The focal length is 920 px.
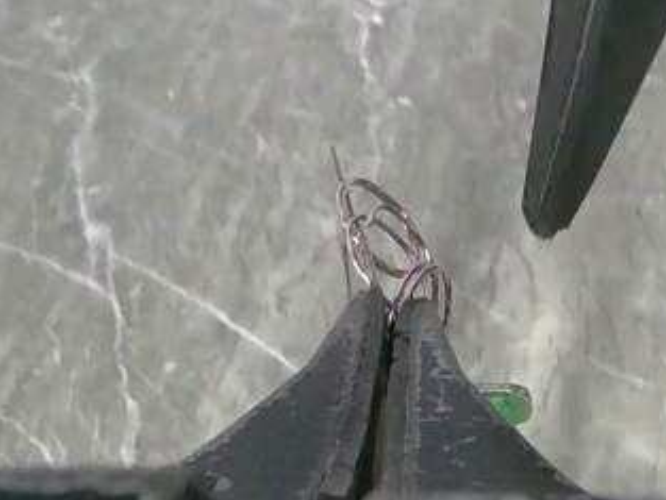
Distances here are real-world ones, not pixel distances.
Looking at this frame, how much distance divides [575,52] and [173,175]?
0.415m

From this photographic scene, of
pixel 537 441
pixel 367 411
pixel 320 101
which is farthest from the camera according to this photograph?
pixel 320 101

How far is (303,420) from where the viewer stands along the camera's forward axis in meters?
0.094

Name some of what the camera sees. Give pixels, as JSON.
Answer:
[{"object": "keyring", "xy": [381, 230]}, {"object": "green tag", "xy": [503, 405]}]

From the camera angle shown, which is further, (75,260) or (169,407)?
(75,260)

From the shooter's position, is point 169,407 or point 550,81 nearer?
point 550,81

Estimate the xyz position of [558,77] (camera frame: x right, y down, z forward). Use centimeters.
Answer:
(3.6, -2.7, 14.2)

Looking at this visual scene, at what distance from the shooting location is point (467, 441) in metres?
0.087

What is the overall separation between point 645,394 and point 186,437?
0.207m

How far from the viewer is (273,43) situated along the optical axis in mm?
573

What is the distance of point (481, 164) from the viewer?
0.466 m

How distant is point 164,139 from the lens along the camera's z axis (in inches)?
21.81

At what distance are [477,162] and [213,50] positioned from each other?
208mm

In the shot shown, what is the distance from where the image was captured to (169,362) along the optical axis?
462 mm

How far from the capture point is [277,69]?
558 millimetres

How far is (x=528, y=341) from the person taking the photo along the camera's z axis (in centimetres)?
40.3

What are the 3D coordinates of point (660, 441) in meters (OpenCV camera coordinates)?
(0.132, 0.077, 0.360)

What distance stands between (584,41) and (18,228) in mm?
467
